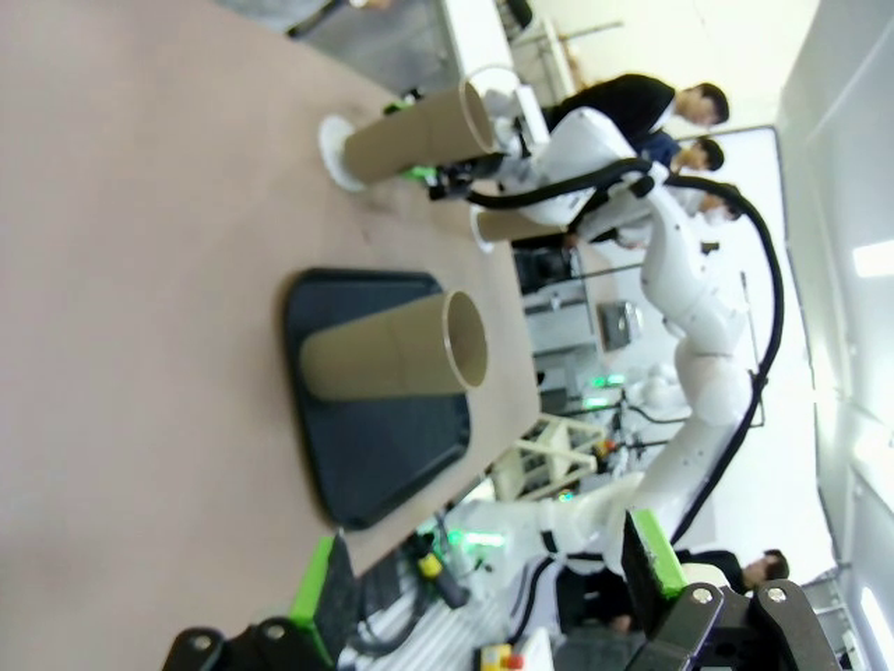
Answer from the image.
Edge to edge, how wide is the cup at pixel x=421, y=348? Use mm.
About 72 mm
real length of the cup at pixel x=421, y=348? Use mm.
About 170 mm
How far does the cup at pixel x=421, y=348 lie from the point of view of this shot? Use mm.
About 389 mm
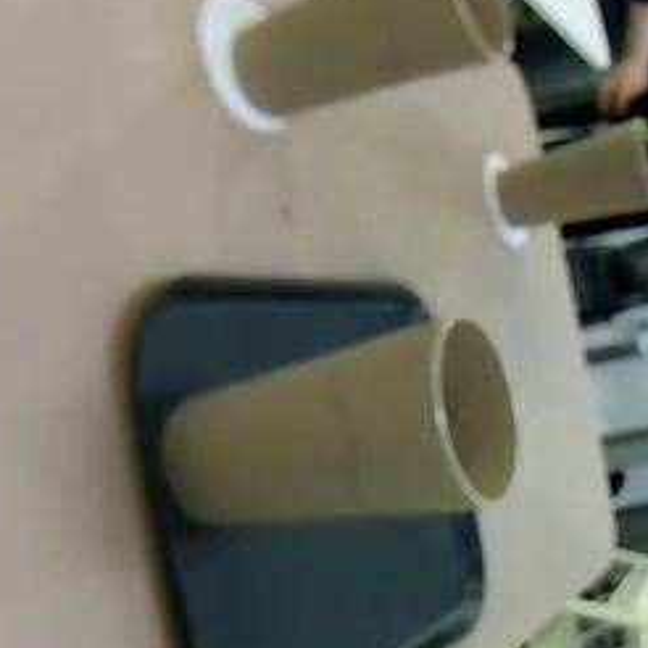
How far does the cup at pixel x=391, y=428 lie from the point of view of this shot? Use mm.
About 389 mm
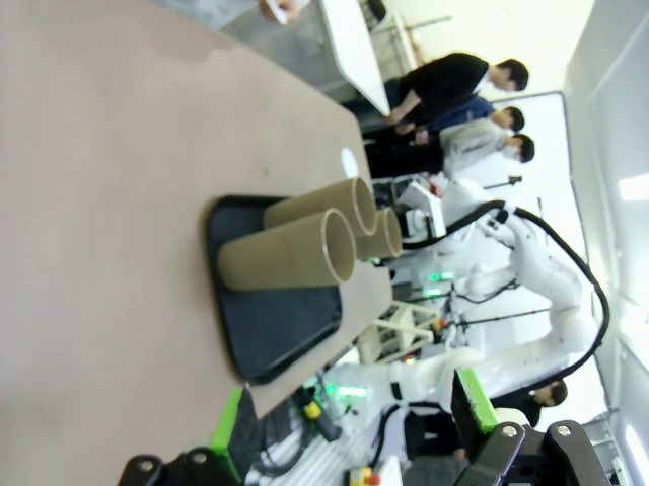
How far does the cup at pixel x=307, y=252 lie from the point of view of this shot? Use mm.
About 389 mm
